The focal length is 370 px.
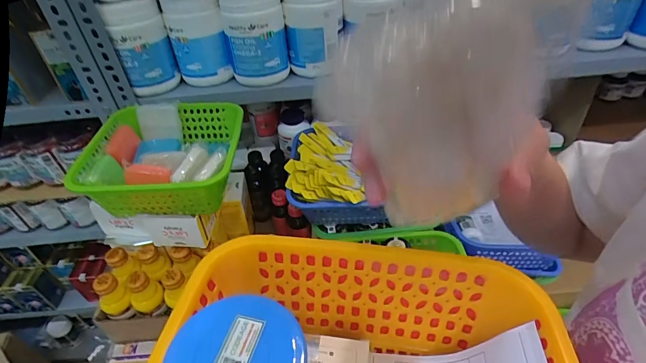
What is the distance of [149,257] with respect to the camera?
0.54m

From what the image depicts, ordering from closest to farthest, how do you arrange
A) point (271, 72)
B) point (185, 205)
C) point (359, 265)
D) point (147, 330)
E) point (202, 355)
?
point (202, 355)
point (359, 265)
point (185, 205)
point (147, 330)
point (271, 72)

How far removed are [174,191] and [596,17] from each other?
2.391 ft

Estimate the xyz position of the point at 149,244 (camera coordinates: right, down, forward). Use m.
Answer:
(-0.253, 0.092, 0.542)

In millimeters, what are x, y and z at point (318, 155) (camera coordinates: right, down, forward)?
(-8, -43, 610)

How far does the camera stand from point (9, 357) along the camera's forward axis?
1.01 metres

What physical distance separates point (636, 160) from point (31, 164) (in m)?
0.97

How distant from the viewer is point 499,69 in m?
0.72

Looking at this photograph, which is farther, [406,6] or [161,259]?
[406,6]

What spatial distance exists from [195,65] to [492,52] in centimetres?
53.1

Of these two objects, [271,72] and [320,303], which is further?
[271,72]

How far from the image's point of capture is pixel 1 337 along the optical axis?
1.03 meters

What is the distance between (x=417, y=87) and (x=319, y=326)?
1.907 feet

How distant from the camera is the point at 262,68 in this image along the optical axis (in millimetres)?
631

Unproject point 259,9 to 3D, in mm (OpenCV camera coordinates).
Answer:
(-99, -269, 580)

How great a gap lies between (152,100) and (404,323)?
594mm

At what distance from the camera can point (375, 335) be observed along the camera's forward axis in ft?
0.92

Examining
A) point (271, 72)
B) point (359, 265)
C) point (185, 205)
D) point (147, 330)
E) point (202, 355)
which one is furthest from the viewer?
point (271, 72)

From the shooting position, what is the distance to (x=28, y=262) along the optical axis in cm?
104.6

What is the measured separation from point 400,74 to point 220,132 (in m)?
0.36

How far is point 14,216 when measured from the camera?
854mm

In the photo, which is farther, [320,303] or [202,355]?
[320,303]

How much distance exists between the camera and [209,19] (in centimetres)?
60.3
